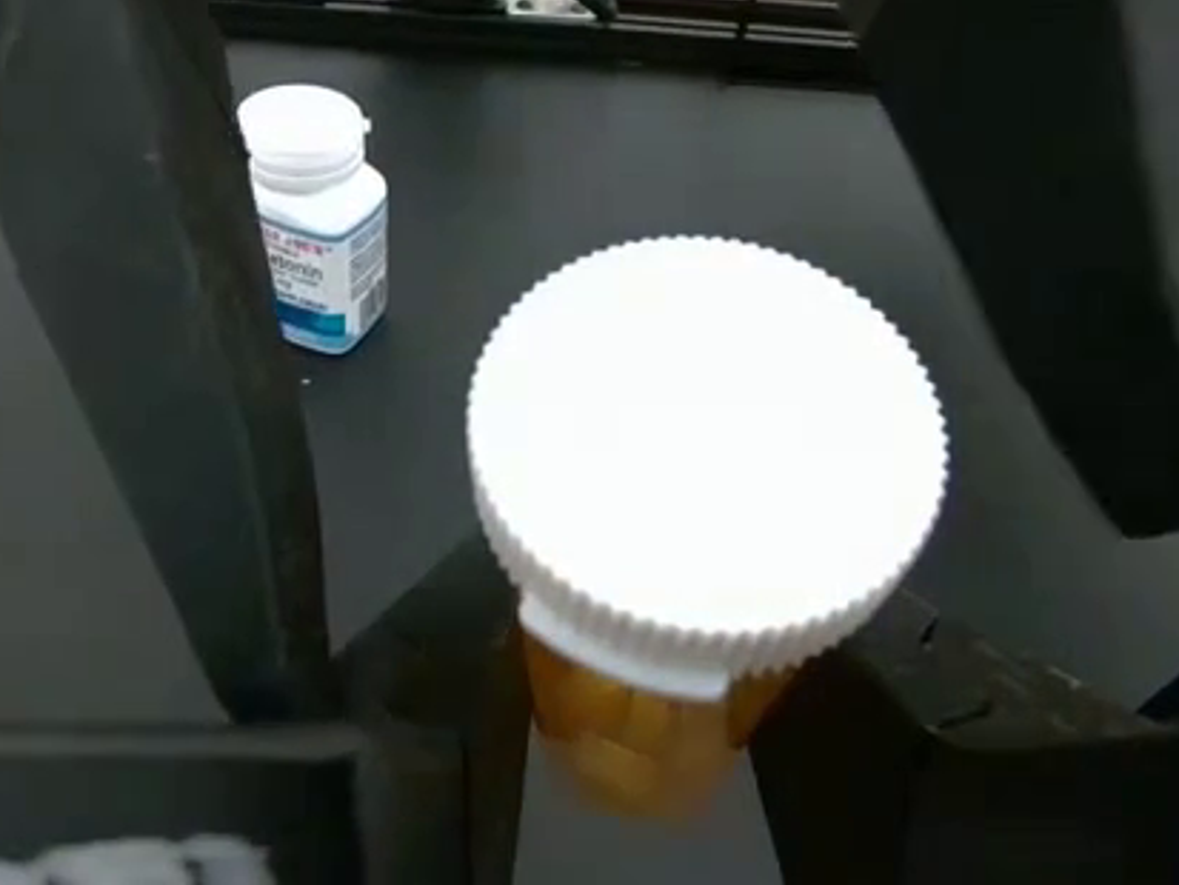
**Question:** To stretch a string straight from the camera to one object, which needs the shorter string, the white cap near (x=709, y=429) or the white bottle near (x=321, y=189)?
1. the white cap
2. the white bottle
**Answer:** 1

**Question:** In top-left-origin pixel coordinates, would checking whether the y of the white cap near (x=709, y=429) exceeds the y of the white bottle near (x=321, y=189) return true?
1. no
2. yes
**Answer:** 2

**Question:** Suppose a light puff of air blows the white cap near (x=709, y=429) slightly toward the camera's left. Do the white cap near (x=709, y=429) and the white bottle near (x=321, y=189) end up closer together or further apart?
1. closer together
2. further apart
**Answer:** 1

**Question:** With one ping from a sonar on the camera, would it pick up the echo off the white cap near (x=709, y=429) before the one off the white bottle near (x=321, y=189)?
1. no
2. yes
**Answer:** 2

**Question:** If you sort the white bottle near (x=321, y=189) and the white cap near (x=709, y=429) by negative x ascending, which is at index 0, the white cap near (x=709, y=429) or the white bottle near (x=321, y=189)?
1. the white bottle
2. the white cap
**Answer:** 2

